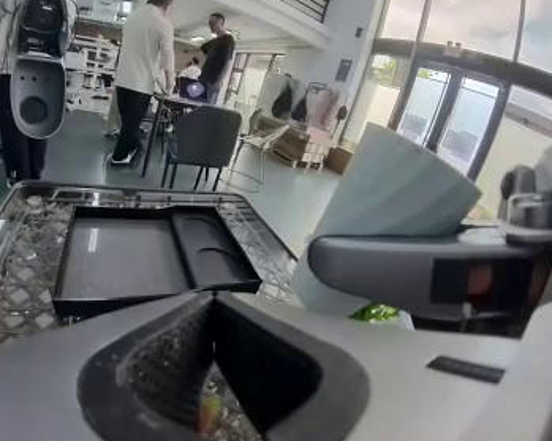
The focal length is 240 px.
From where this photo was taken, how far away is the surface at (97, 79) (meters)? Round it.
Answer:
2.96m
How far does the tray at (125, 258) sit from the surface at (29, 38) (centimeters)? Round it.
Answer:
136cm
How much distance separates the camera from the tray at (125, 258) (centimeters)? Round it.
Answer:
34cm
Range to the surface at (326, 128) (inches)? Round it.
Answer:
178in
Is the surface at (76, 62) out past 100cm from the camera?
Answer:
yes
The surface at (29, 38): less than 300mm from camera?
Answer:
no
